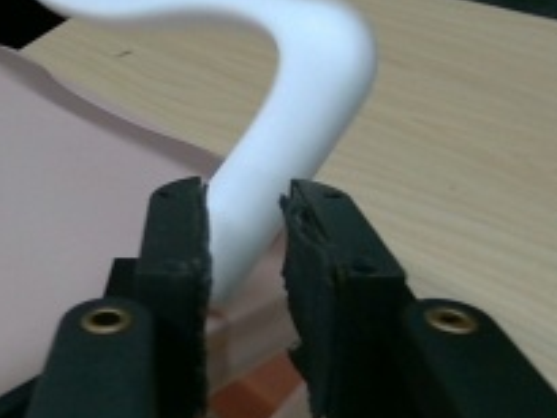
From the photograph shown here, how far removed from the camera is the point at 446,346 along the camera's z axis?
0.069m

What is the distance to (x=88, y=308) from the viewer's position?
7.0cm

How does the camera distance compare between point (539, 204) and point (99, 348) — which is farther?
point (539, 204)

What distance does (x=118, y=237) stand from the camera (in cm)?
14.9

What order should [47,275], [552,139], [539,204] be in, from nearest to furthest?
1. [47,275]
2. [539,204]
3. [552,139]

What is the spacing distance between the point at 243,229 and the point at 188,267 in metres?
0.041

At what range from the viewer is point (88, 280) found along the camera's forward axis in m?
0.125

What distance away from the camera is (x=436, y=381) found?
64 millimetres

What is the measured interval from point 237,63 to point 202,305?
46.0cm

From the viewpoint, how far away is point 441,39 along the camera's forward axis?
513 millimetres

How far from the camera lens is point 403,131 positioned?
439 millimetres

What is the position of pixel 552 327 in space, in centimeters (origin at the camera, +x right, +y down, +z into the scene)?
(14.0, 6.1, 32.9)

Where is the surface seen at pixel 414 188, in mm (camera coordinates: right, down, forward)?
(87, -14, 402)

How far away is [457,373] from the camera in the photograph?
0.064 m

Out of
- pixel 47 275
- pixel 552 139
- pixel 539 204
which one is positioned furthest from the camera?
pixel 552 139

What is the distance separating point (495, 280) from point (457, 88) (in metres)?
0.176

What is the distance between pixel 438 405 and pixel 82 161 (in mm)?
147

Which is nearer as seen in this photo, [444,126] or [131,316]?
[131,316]

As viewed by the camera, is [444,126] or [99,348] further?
[444,126]

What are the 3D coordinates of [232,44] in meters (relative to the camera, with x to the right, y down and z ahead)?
(-0.043, -0.151, 0.536)

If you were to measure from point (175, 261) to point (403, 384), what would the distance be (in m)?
0.032

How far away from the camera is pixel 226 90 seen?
19.27 inches
